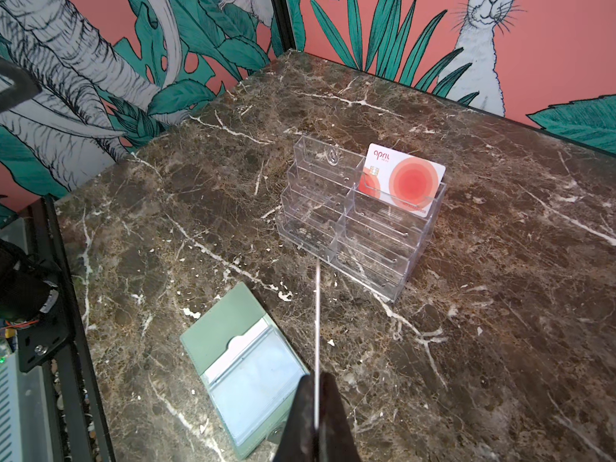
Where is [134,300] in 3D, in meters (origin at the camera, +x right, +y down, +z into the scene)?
(-0.265, 0.100, 0.401)

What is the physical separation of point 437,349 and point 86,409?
0.433 metres

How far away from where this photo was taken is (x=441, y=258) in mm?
330

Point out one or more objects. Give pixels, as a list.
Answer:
- held card (318, 320)

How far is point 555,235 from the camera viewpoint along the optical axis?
1.032 feet

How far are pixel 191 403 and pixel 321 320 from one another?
0.579ft

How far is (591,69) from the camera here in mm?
355

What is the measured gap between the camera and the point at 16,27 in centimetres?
47.8

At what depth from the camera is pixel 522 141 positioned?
40.5 centimetres

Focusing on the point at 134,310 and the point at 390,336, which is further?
the point at 134,310

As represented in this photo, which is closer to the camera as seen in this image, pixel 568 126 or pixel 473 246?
pixel 473 246

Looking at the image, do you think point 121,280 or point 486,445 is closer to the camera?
point 486,445

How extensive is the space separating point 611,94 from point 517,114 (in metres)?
0.112

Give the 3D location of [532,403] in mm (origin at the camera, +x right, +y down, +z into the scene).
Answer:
(213, 153, 235)

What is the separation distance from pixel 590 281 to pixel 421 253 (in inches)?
6.93

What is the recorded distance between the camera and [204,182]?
519 millimetres

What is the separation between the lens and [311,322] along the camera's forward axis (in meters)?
0.323

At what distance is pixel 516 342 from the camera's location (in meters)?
0.264
